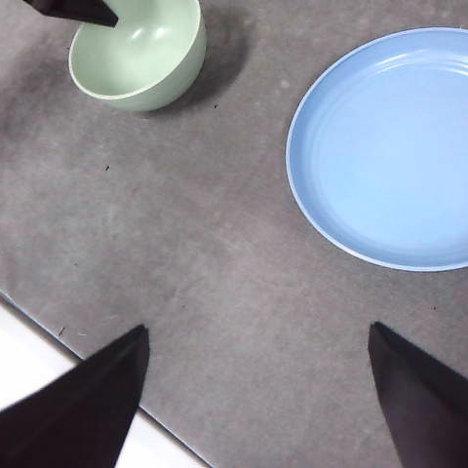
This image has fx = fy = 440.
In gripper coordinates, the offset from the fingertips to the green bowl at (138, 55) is 12.1 cm left, 7.8 cm up and 37.8 cm forward.
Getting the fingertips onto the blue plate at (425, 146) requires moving 13.0 cm right, 1.0 cm up and 24.2 cm forward.
